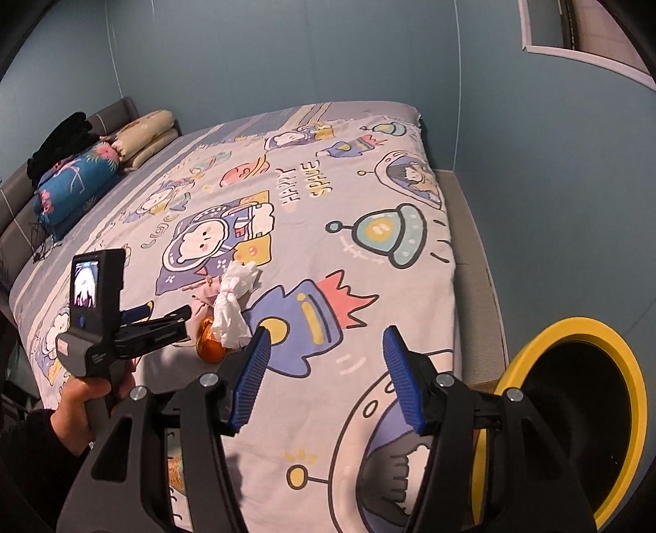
Prompt: In this image, which is closer: the grey ledge seen at (475, 254) or the point at (242, 178)?
Response: the point at (242, 178)

Prompt: how far away is the teal wall seen at (533, 184) from the grey ledge seen at (475, 254)
(in cm)
Response: about 47.3cm

Prompt: Which is at less depth: the teal wall seen at (533, 184) or the point at (199, 178)?
Response: the teal wall seen at (533, 184)

